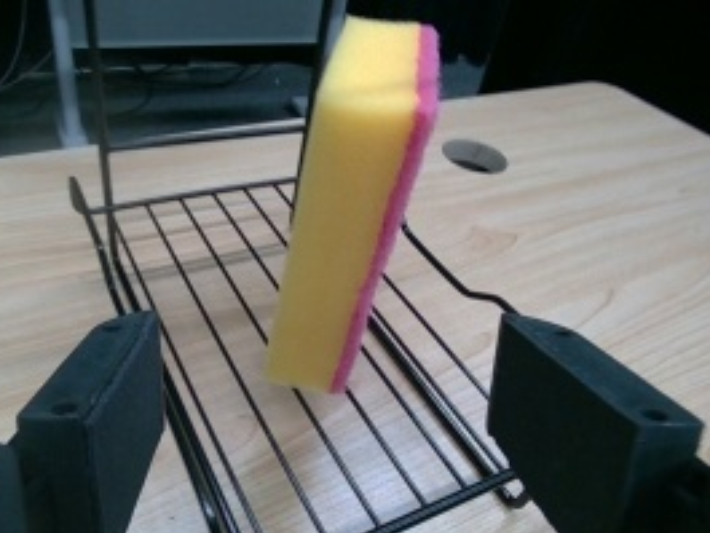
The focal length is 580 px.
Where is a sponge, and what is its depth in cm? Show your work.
Pixel: (352, 202)
Edge pixels: (297, 191), (404, 216)
Size in the image = √((404 − 297)² + (216 − 191)²) = 110 px
Physical size ≈ 3.0 cm
Distance = focal length × physical size / size in the image = 580 × 3.0 / 110 = 15.8 cm
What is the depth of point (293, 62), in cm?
205.1
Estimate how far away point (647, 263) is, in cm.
35.7
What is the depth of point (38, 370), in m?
0.248
